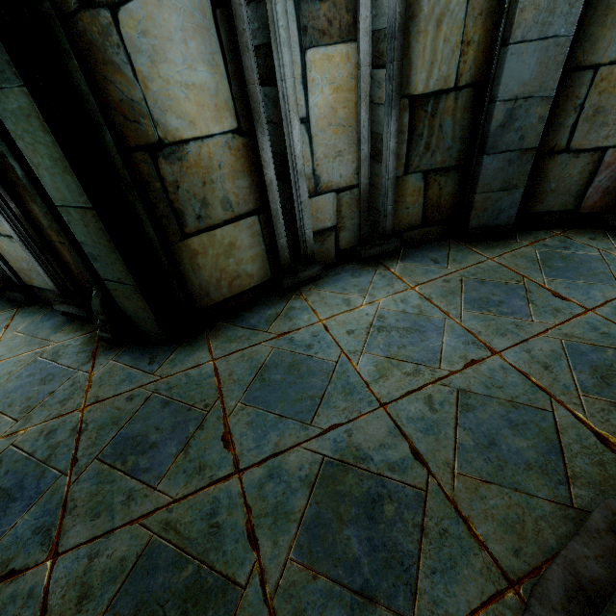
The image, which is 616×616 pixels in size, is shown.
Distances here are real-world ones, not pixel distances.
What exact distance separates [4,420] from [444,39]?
14.2 feet

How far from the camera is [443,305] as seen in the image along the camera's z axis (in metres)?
2.63

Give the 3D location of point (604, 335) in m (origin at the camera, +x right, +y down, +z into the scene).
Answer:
(2.11, 0.20, 2.19)

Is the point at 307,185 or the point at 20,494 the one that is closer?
the point at 20,494

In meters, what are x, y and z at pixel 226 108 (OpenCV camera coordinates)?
(-0.55, -1.35, 2.08)

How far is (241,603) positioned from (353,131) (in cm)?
310

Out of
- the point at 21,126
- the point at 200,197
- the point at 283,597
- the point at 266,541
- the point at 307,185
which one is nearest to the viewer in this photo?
the point at 283,597

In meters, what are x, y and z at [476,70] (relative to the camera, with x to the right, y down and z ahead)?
(1.39, -1.95, 2.54)

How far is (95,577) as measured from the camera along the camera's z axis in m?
1.44

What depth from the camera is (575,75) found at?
2.57 meters

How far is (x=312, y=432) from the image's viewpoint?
1.87m

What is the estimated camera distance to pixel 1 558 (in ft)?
5.04

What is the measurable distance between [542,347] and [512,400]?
57 cm

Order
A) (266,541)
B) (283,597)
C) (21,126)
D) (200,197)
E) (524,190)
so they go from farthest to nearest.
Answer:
(524,190)
(200,197)
(21,126)
(266,541)
(283,597)

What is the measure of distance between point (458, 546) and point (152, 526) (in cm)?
148

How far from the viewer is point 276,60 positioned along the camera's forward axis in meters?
2.10

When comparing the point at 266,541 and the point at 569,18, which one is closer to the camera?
the point at 266,541

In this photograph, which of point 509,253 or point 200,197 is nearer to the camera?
point 200,197

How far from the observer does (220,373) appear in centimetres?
232

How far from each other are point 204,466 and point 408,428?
1212mm

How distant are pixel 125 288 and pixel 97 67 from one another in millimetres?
1345

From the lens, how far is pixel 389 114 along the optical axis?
2.59 meters

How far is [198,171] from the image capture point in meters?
2.16
